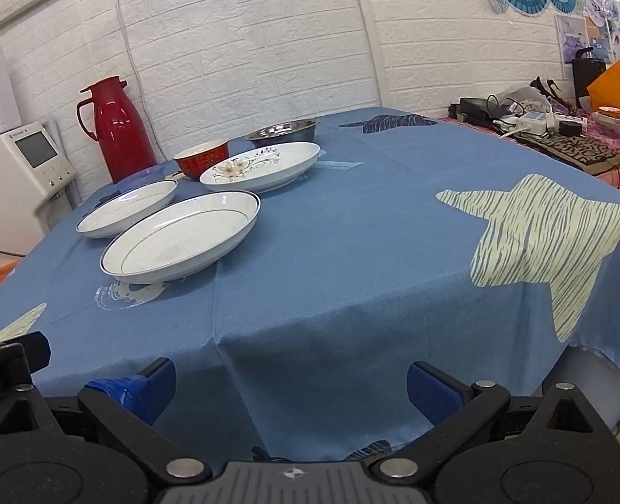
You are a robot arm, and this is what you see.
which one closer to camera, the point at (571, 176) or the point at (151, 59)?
That would be the point at (571, 176).
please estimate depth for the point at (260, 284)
Around 288 mm.
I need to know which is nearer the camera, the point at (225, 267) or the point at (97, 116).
The point at (225, 267) is closer.
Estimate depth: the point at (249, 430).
Looks like 249 mm.
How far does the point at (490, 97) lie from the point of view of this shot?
987 mm from the camera.
